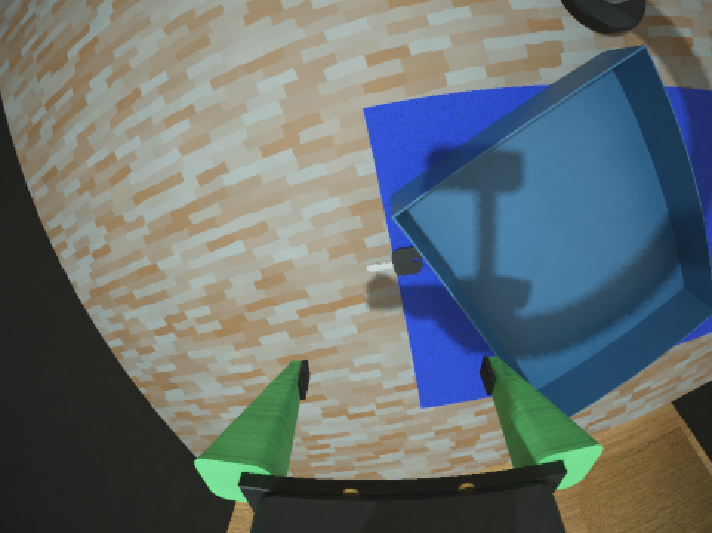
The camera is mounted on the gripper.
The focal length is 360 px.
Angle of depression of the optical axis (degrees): 65°
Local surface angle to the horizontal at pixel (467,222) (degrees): 0°
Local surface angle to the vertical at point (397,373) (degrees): 90°
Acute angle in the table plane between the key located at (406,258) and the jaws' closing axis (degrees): 11°
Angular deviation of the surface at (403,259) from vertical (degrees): 90°
